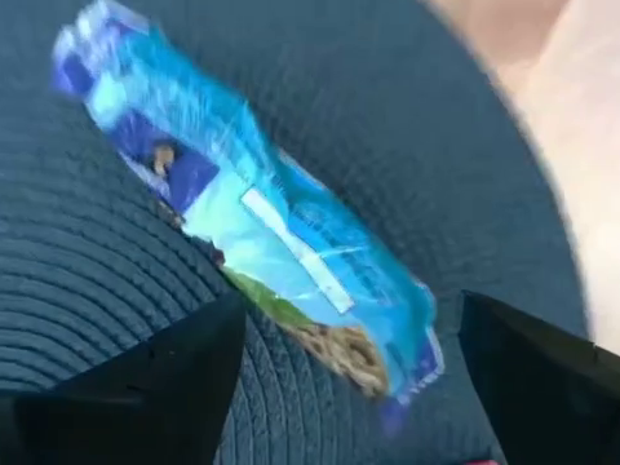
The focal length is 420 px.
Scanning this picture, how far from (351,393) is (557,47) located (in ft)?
0.45

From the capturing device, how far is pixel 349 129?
132 millimetres

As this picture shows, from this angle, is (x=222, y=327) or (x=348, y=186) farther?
(x=348, y=186)

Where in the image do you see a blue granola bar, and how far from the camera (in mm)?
(251, 221), 103 mm

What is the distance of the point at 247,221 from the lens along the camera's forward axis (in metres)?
0.10

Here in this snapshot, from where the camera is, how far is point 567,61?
146 millimetres

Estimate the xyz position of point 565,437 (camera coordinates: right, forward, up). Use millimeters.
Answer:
(41, 67, -33)

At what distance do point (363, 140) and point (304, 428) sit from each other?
9.2 cm

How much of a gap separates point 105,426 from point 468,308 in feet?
0.27

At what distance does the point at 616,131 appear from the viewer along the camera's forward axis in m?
0.15

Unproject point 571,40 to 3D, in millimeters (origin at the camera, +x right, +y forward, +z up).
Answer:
(90, 146, 66)

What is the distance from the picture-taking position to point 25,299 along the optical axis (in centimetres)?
11.7

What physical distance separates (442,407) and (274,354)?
2.29 inches

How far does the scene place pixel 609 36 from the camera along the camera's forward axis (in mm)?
148

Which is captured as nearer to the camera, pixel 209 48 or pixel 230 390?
pixel 230 390

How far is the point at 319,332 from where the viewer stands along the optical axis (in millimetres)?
106

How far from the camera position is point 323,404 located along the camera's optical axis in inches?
5.13
